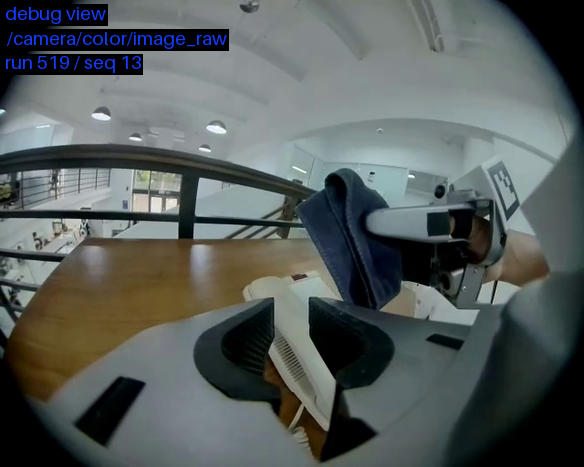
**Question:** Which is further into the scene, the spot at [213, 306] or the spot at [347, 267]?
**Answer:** My answer is the spot at [213, 306].

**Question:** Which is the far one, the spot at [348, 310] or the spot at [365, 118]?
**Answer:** The spot at [365, 118] is deeper.

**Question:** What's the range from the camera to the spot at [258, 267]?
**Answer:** 15.8 in from the camera.

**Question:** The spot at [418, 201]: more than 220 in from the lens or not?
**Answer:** nope

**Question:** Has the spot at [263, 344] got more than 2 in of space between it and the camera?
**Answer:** yep

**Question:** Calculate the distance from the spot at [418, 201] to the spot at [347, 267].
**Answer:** Around 200.6 in.

